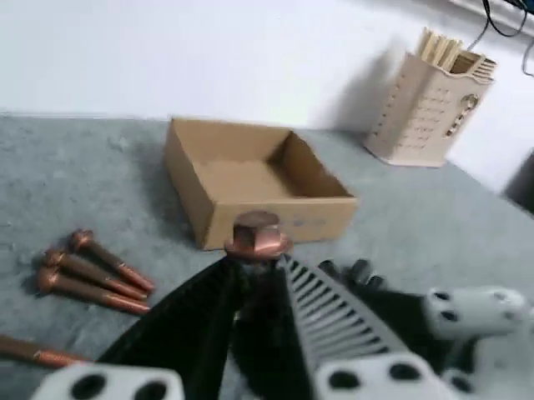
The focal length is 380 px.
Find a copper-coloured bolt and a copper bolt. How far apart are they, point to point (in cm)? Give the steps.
Copper-coloured bolt: at (54, 257), depth ≈ 27.0 cm
Copper bolt: at (51, 281), depth ≈ 25.6 cm
Gap in the image plane ≈ 1.5 cm
Depth gap = 27.0 - 25.6 = 1.4 cm
Straight-line distance = √(gap in the image plane² + depth gap²) = √(1.5² + 1.4²) = 2.1 cm
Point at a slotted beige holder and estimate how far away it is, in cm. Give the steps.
Position in the image: (430, 102)
Opposite edges: (403, 165), (447, 72)
Size in the image = √((447 - 403)² + (165 - 72)²) = 103 px
True size ≈ 16.6 cm
Distance from the camera = focal length · true size / size in the image = 380 · 16.6 / 103 = 61.2 cm
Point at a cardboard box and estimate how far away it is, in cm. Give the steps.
Position in the image: (230, 170)
Opposite edges: (173, 185), (328, 173)
Size in the image = √((328 - 173)² + (185 - 173)²) = 155 px
True size ≈ 17.9 cm
Distance from the camera = focal length · true size / size in the image = 380 · 17.9 / 155 = 43.9 cm
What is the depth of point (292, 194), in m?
0.465
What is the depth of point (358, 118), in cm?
65.7
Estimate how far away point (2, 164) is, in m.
0.355
